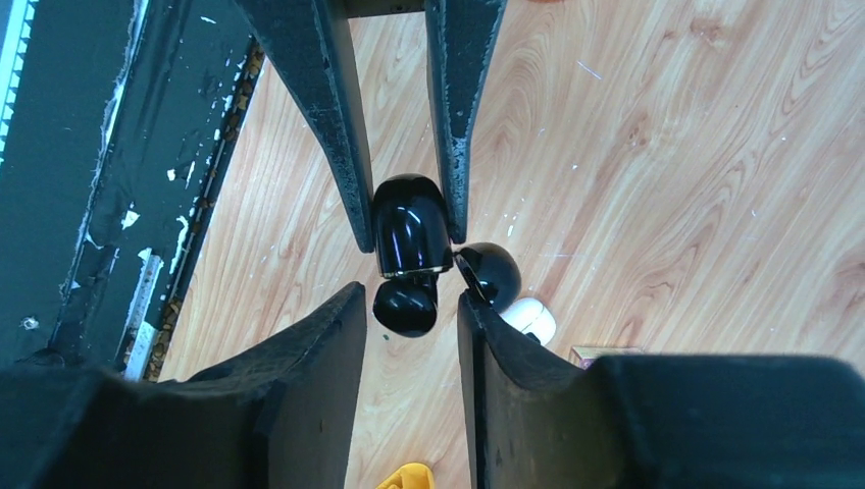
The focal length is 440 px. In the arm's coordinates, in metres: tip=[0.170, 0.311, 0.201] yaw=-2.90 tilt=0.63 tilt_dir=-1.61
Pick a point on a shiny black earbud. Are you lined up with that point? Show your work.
Shiny black earbud: at (409, 213)
Going straight down, the gripper lands at: (410, 294)
Error right in the image ≈ -0.002 m
Error up in the image ≈ 0.032 m
Image right, in the arm's axes = (cos(yaw), sin(yaw)) = (cos(-2.90), sin(-2.90)) = (-0.971, -0.239)
Image up, in the arm's axes = (-sin(yaw), cos(yaw)) = (0.239, -0.971)
Move = error right × image right + error up × image up = -0.002 × (-0.971, -0.239) + 0.032 × (0.239, -0.971) = (0.010, -0.031) m
Target = tip + move = (0.170, 0.311) + (0.010, -0.031) = (0.180, 0.280) m
Distance to move = √(0.010² + (-0.031)²) = 0.033 m
Lined up (within 0.02 m)? 0.033 ≥ 0.02, so no
